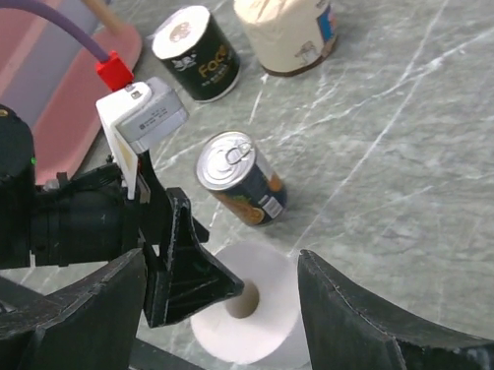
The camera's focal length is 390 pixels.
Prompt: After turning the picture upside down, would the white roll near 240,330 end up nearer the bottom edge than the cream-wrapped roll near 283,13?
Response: no

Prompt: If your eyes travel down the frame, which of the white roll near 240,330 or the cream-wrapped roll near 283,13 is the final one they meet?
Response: the white roll

